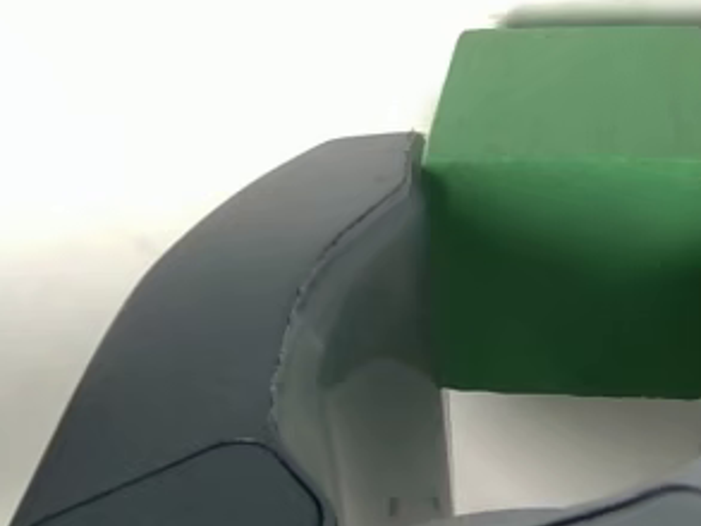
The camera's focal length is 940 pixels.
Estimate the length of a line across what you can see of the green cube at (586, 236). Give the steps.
True size ≈ 5.0 cm
Edge pixels: (586, 27), (586, 393)
Size in pixels = 393 − 27 = 366 px
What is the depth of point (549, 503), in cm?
22.3
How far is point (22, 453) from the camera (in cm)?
25.4
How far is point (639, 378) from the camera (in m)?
0.117
